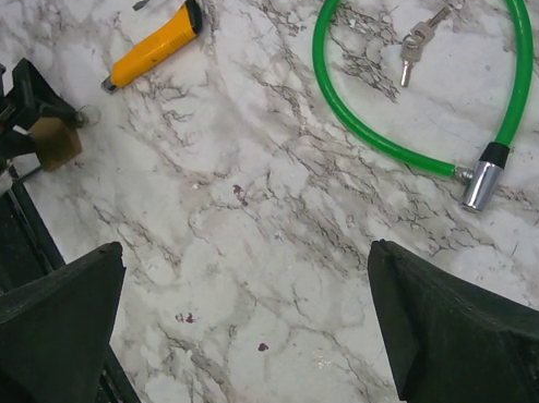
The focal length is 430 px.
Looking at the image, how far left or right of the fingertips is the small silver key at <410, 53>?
That's 5.6 inches right.
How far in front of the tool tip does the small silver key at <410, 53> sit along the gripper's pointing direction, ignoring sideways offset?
Around 10.7 inches forward.
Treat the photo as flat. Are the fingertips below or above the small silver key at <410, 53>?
The fingertips appear below the small silver key at <410, 53> in the photo.
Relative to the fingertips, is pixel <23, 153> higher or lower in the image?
Pixel <23, 153> is higher in the image.
